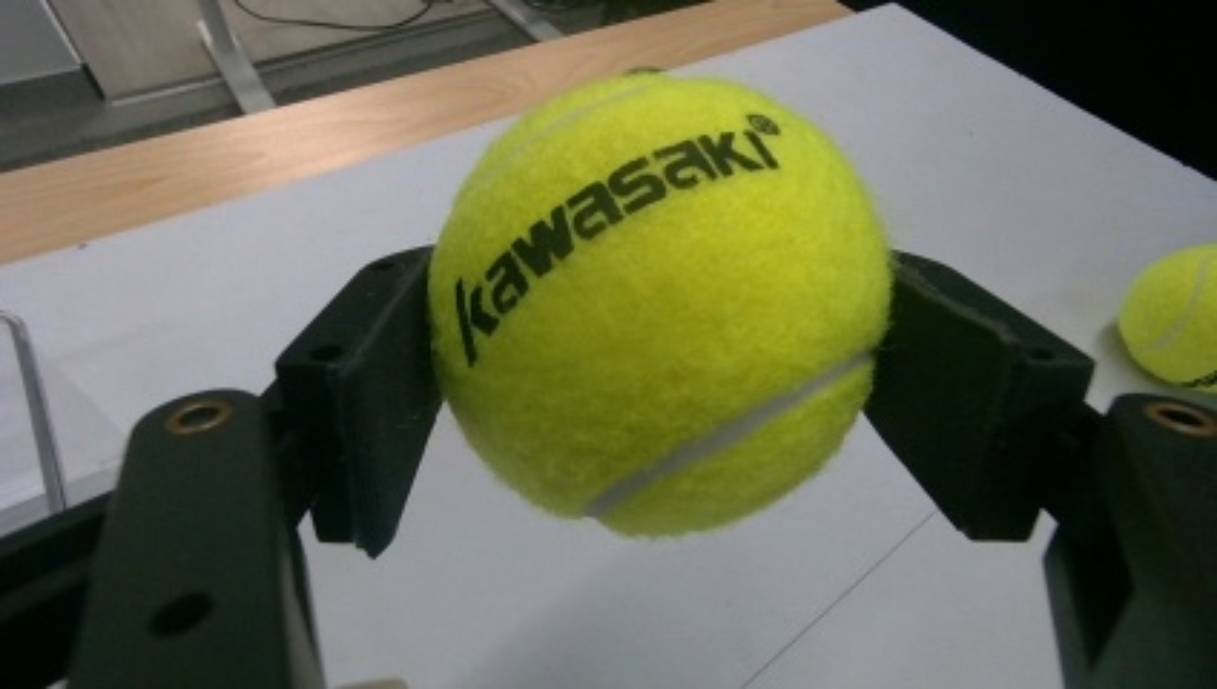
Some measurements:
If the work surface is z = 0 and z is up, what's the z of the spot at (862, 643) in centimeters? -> 0.0 cm.
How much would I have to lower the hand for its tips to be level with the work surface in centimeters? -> 13.1 cm.
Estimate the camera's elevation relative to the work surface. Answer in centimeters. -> 21.2 cm.
